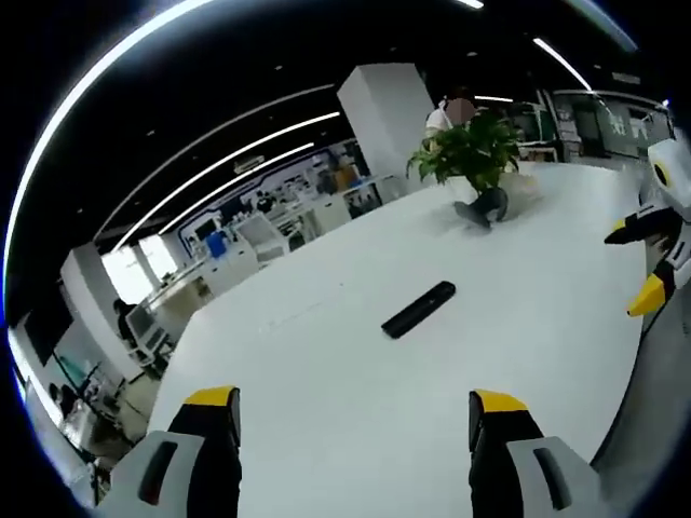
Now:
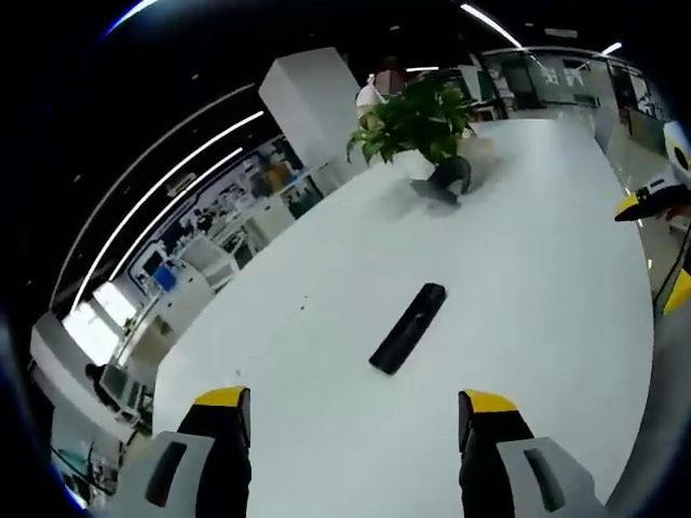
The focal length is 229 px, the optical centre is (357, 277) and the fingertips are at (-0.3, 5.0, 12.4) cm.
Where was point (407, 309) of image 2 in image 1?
[422, 296]
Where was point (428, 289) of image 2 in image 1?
[442, 286]
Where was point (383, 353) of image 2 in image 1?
[393, 322]
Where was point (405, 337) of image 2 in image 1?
[414, 314]
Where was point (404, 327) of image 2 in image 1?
[415, 307]
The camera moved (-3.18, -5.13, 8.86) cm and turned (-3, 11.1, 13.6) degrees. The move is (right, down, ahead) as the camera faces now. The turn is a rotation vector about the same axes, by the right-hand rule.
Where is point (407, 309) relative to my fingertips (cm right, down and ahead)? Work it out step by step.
Same point in image 1: (422, 296)
Lens distortion: small
Without the rotation = (422, 296) rotated by (3, -11.1, -13.6) degrees = (377, 273)
Shift in y = 273 - 309 = -36 px
Pixels from centre = 273 - 277 = -4 px
Depth = (focal length * move down - pixels from centre * move ahead) / shift = (229 * (-5.13) - (-4) * 8.86) / (-36) = (-1174.77 - (-35.44)) / (-36) = -1139.33 / (-36) = 31.6 cm
Right of the camera: about 7.1 cm
Down from the camera: about 4.5 cm
Offset = (right, down, depth) - fingertips = (7.1, 4.5, 31.6) - (-0.3, 5.0, 12.4) = (7.4, -0.5, 19.2) cm
Between the fingers? no
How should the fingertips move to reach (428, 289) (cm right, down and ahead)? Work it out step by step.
Same point in image 1: (442, 286)
Lens distortion: too large to triangulate
Depth: about 32.7 cm
Right of the camera: about 10.5 cm
Down from the camera: about 1.8 cm
Offset = (right, down, depth) - fingertips = (10.5, 1.8, 32.7) - (-0.3, 5.0, 12.4) = (10.8, -3.2, 20.3) cm
Between the fingers? no
